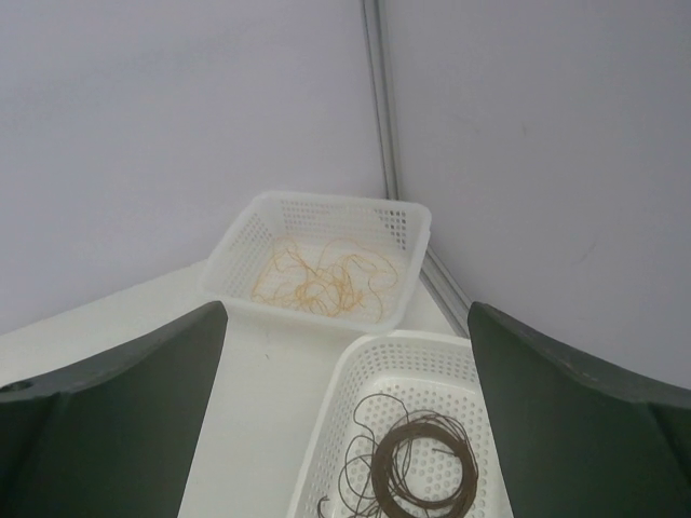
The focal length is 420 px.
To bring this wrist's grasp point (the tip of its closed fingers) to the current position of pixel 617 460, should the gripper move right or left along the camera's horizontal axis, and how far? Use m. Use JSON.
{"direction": "right", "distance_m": 0.045}

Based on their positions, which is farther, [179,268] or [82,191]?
[179,268]

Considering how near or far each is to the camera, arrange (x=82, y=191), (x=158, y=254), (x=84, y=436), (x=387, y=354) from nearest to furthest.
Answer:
(x=84, y=436) < (x=387, y=354) < (x=82, y=191) < (x=158, y=254)

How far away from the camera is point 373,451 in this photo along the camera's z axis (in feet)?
1.828

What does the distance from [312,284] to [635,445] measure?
0.724m

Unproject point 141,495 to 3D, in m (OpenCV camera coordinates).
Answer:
(-0.045, 0.052, 0.091)

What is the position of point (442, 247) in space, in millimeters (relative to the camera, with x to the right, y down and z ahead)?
(178, -27, 785)

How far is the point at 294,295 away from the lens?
76.6 centimetres

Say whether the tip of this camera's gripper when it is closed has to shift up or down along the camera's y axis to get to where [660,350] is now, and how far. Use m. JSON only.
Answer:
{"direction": "down", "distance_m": 0.062}

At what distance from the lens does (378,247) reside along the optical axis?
2.645ft

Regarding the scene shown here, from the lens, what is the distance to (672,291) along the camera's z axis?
0.335m

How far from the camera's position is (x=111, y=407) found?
0.079 meters

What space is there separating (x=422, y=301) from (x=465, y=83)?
1.191 ft

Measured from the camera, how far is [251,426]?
25.03 inches

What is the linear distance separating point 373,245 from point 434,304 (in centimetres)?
16.9

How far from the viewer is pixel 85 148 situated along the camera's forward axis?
0.670 m

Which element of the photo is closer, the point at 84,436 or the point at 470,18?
the point at 84,436

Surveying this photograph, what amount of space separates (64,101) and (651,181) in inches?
29.27

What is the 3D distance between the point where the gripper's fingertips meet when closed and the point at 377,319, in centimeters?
55.6

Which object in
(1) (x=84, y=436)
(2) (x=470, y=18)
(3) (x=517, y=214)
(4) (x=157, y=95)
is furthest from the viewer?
(4) (x=157, y=95)

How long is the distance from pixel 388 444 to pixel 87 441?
53.6 cm

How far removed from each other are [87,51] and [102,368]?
0.678 m

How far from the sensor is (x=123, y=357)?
9.0 centimetres

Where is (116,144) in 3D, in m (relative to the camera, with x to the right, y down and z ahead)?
(-0.381, -0.194, 0.682)

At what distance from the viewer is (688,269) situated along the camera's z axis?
1.033 feet

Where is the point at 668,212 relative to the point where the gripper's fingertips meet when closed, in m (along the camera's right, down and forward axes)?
(0.245, -0.055, 0.164)

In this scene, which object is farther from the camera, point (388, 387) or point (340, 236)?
point (340, 236)
